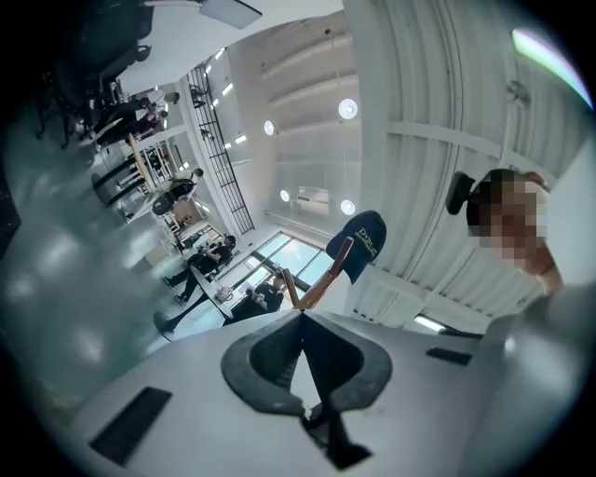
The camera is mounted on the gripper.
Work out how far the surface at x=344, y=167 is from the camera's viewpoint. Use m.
4.38 m
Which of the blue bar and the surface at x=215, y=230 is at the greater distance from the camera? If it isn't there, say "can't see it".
can't see it
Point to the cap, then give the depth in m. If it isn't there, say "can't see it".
x=361, y=240, 0.36 m
